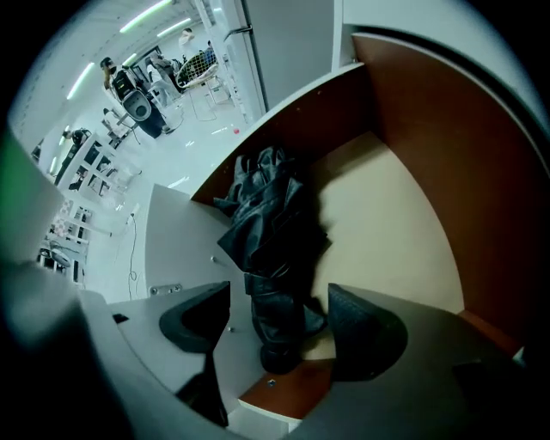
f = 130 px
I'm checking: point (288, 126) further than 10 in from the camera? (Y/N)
N
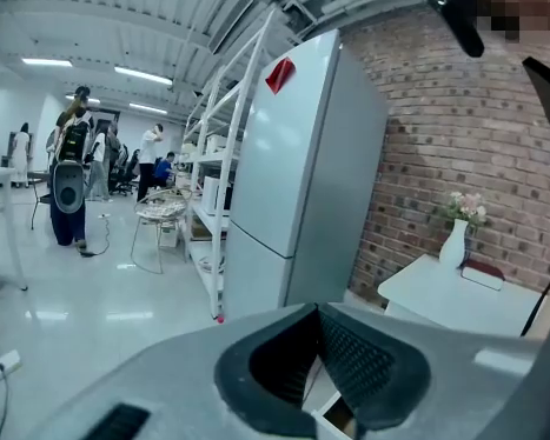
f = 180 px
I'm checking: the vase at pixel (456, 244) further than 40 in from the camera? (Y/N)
N
